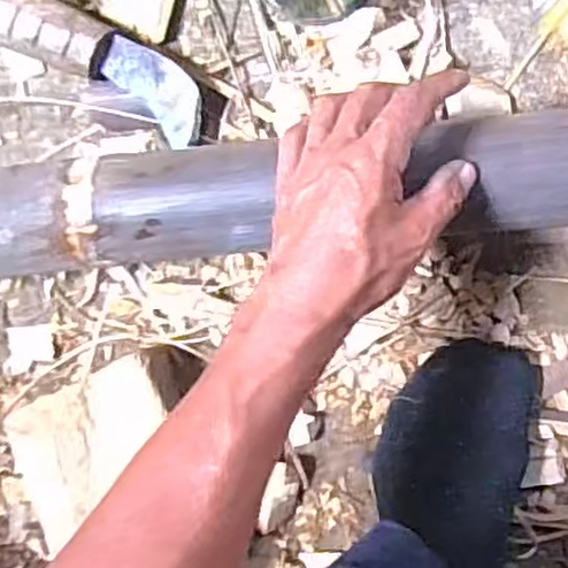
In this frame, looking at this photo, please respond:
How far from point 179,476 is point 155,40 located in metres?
0.329

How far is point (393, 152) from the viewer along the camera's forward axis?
14.56 inches

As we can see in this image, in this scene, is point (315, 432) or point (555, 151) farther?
point (315, 432)

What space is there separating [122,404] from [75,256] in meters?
0.111

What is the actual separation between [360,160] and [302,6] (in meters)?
0.192

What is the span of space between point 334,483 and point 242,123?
26.9 centimetres

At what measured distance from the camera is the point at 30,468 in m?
0.565

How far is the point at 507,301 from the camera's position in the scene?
1.658ft

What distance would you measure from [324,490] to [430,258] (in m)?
0.188

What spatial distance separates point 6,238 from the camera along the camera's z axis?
48.8 centimetres

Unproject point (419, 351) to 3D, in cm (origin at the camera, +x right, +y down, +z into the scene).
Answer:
(9.8, 4.8, 52.4)

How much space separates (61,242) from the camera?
482 millimetres

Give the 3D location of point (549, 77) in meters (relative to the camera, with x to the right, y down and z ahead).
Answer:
(0.186, -0.145, 0.489)

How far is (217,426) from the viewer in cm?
34.3

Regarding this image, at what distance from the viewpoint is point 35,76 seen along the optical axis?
1.871 ft

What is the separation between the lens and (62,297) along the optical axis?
22.84 inches

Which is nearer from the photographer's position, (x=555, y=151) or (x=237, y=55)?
(x=555, y=151)

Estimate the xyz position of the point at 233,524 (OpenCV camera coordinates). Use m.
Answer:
(-0.020, 0.104, 0.336)

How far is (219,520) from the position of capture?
13.07 inches

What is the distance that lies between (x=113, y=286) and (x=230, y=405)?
0.817 ft
